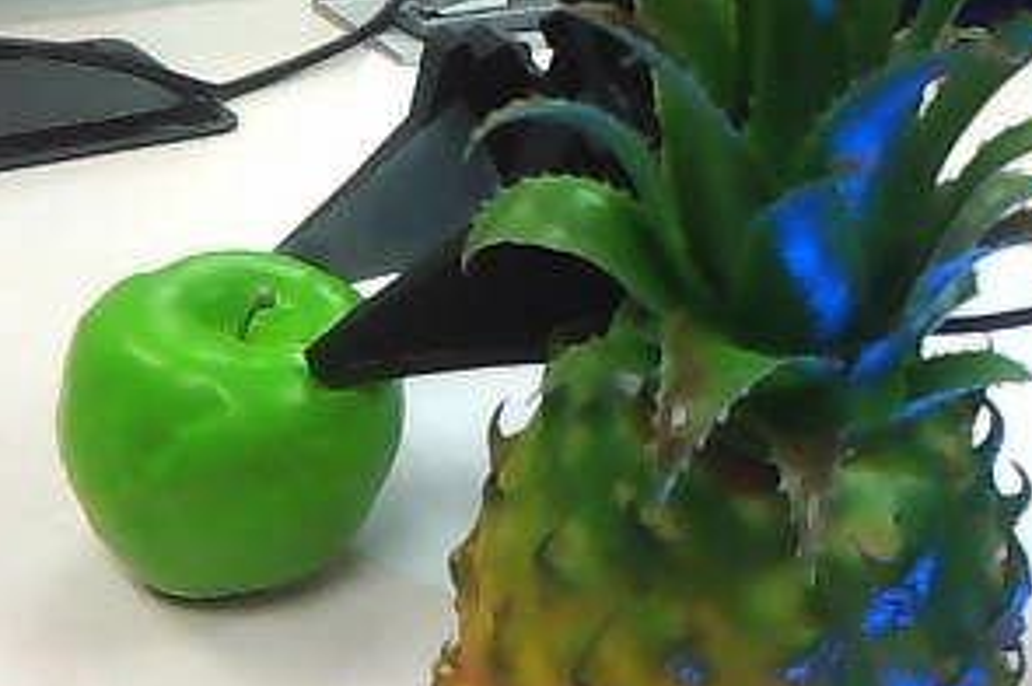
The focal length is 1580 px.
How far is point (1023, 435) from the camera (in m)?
0.49
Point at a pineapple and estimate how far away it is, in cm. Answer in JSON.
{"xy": [739, 565], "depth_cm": 23.8}
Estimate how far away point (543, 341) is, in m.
0.35
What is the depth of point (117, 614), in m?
0.37
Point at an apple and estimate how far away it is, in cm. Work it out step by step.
Pixel: (225, 470)
Edge pixels: (174, 265), (286, 582)
Span in the image = √((286 - 174)² + (582 - 265)²) = 336 px
Physical span ≈ 7.8 cm
Distance = focal length · physical span / span in the image = 1580 · 7.8 / 336 = 36.7 cm
